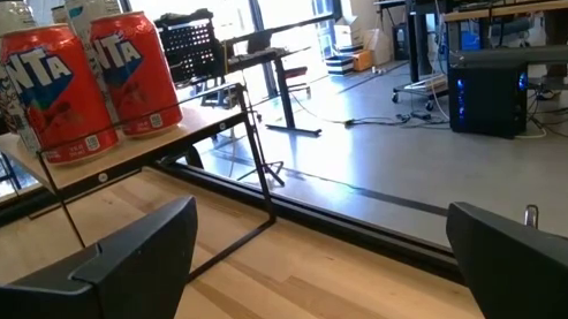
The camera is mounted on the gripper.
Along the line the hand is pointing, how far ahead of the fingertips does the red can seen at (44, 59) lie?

The red can seen at (44, 59) is 222 millimetres ahead.

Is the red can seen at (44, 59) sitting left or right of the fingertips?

The answer is left.

